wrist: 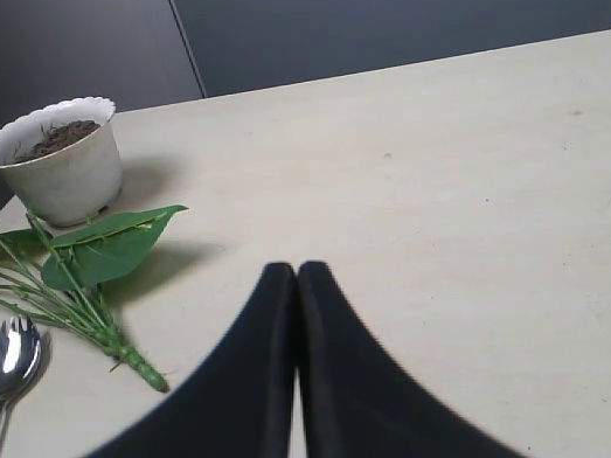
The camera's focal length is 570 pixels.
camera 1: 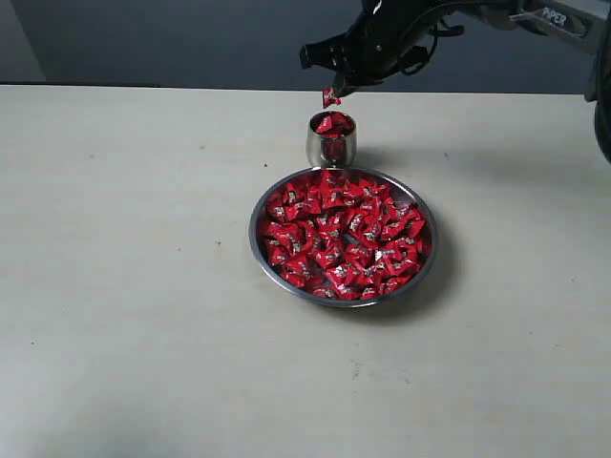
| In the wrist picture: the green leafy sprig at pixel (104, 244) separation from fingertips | 36.4 centimeters. |
